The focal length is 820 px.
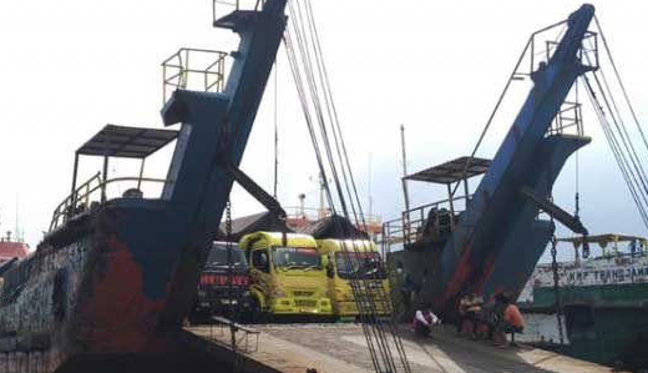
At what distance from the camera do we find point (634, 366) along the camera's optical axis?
19.9 meters

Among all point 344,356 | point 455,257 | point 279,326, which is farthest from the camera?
point 455,257

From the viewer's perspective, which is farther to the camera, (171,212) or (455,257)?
(455,257)

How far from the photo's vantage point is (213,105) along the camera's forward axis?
47.2 feet

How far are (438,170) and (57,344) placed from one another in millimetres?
10669

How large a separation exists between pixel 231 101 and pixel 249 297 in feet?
16.4

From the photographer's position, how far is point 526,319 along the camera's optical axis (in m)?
24.1

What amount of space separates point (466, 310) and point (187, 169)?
6843 mm

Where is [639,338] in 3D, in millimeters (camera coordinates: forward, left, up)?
(20043, -7739, -3726)

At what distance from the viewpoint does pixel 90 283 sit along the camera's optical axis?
570 inches

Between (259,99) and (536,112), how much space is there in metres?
6.61

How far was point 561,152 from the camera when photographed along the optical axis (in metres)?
18.7

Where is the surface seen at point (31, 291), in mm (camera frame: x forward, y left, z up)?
(17994, 6464, -2315)

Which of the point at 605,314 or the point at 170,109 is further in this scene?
the point at 605,314

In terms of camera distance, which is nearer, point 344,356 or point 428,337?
point 344,356

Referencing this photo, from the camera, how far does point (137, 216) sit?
1437 cm

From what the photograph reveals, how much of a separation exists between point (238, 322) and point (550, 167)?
25.9ft

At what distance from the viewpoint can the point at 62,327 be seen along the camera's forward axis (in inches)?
592

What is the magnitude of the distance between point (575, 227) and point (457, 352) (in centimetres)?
448

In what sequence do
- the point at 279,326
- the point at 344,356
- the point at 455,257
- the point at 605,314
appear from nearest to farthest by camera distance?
the point at 344,356
the point at 279,326
the point at 455,257
the point at 605,314

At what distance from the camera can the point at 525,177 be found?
18651mm

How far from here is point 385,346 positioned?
11.1m

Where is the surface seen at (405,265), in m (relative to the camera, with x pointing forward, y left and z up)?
(21.22, -2.12, -2.04)
